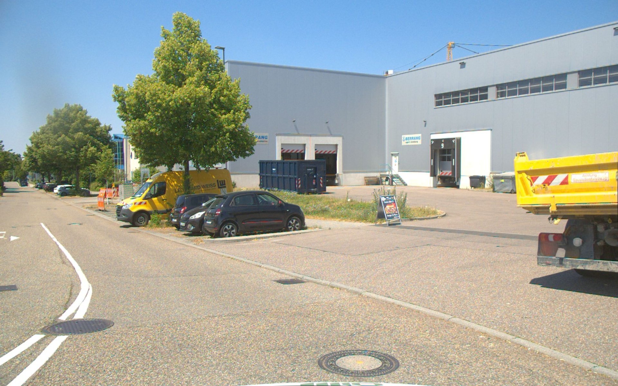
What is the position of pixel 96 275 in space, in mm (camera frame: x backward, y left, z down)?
(-10503, 4404, 1642)

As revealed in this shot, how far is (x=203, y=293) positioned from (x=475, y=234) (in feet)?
28.8

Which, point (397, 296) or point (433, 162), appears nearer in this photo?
point (397, 296)

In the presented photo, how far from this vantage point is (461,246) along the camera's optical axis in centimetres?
1261

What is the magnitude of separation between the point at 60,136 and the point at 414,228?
201ft

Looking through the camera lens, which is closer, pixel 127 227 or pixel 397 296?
pixel 397 296

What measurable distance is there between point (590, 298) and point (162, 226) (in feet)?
65.6

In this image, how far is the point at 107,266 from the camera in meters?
11.6

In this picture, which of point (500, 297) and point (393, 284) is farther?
point (393, 284)

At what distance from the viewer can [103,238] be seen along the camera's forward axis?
19526 mm

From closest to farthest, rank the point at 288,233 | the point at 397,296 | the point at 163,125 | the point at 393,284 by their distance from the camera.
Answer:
1. the point at 397,296
2. the point at 393,284
3. the point at 288,233
4. the point at 163,125

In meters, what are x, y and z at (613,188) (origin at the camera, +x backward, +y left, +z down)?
(-6.49, -3.74, -0.01)

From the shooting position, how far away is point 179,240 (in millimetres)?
18011

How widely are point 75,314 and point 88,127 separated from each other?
66323 mm

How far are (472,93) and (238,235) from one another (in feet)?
127

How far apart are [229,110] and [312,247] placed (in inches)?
510

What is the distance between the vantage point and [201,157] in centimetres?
2315

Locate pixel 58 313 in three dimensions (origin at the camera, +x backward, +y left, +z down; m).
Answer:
(-7.01, 3.45, 1.59)

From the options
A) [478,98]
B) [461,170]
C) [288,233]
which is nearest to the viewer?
[288,233]

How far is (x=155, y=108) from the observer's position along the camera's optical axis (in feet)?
71.1

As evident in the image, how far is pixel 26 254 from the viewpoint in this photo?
1413 cm

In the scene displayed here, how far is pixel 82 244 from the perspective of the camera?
1686 centimetres

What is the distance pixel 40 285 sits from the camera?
9.31m
